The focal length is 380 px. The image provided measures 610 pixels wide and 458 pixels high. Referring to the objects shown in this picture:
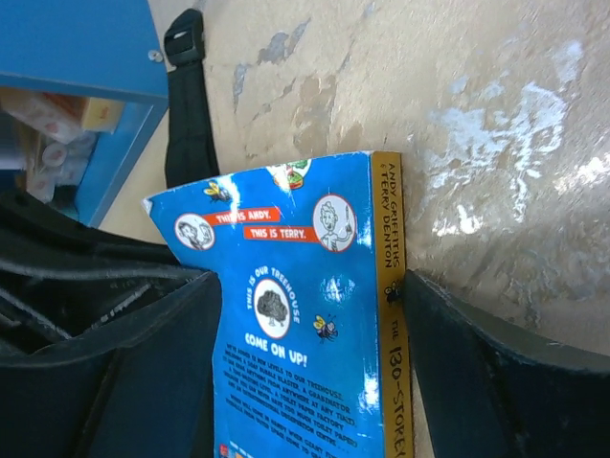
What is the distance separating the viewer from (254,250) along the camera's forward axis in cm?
18.5

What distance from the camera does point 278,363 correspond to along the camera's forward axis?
7.23 inches

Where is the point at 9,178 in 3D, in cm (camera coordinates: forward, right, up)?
(62.3, -48.6, 8.2)

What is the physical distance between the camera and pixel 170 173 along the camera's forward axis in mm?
285

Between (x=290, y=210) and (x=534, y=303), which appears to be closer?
(x=534, y=303)

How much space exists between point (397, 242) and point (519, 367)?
8.3 centimetres

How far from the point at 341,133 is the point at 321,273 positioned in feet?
0.209

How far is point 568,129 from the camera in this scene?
106 mm

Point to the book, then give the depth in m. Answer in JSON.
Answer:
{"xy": [305, 315], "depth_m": 0.166}

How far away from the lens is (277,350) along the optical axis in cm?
18.3

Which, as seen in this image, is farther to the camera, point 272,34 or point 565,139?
point 272,34

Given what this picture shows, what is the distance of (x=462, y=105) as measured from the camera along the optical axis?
0.128 metres

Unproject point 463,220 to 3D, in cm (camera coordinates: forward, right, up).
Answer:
(13.2, 5.6, 0.3)

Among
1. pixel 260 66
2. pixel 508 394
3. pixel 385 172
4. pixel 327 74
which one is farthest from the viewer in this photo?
pixel 260 66

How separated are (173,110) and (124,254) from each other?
118 millimetres

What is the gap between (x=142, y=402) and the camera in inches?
3.19

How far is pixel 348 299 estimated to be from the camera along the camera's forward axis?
0.148 meters

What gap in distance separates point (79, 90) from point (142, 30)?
0.256ft
